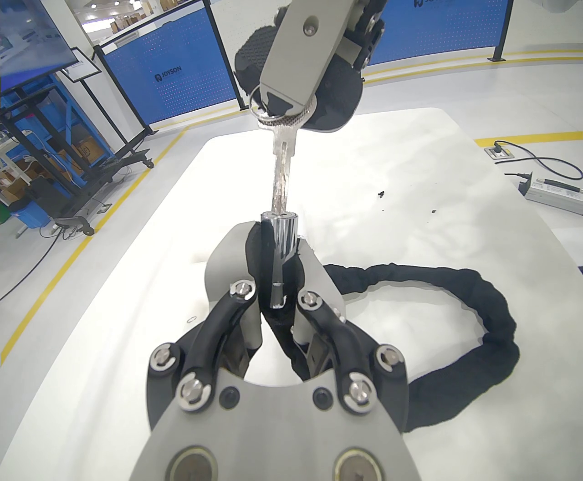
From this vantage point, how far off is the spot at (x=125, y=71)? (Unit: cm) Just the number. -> 261.5
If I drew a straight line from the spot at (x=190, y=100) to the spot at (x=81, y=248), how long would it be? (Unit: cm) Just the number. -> 237.5
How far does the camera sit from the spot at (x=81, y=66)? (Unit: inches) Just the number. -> 78.9
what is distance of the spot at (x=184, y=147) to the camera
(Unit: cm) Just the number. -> 245.4
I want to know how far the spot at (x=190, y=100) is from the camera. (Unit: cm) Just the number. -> 286.7
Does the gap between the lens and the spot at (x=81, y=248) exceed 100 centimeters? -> Yes.
